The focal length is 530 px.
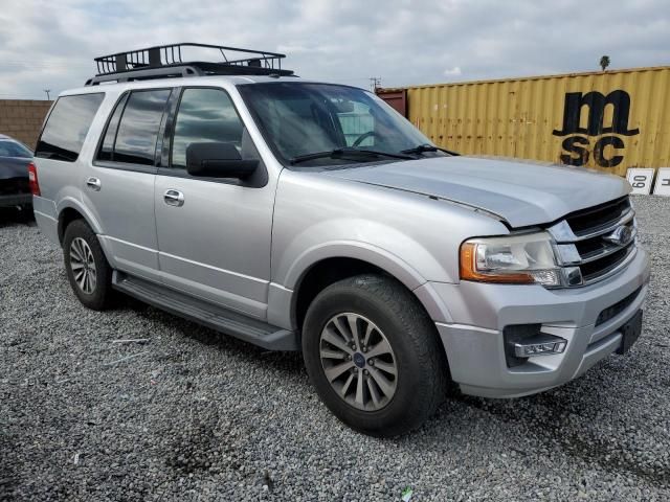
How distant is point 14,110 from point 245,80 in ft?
60.4

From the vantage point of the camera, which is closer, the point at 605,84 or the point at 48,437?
the point at 48,437

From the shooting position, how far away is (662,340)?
3682 mm

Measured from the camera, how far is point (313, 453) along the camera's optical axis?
258 cm

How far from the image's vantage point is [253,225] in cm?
291

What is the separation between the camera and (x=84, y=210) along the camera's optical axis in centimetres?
425

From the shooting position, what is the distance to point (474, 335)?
7.17ft

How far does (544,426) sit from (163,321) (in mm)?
3024

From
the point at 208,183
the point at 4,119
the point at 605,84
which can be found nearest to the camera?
the point at 208,183

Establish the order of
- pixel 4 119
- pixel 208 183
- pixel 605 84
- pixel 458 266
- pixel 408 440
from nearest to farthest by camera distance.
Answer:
pixel 458 266
pixel 408 440
pixel 208 183
pixel 605 84
pixel 4 119

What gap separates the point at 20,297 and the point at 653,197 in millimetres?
10370

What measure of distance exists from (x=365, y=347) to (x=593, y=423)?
1294 mm

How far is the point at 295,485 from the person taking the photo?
235cm

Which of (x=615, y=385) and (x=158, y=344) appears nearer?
(x=615, y=385)

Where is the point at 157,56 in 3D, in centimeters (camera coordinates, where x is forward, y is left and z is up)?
(470, 159, 173)

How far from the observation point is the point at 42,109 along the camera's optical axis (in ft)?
61.0

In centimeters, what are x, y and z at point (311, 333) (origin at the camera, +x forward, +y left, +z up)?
(273, 12, -43)

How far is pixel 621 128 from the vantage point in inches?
412

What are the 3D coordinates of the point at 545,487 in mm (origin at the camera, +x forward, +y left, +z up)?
(2301, -922, -1036)

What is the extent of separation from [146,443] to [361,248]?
58.5 inches

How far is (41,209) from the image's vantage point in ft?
16.3

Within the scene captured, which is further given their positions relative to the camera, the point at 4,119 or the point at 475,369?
the point at 4,119

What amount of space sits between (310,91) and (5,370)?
2763mm
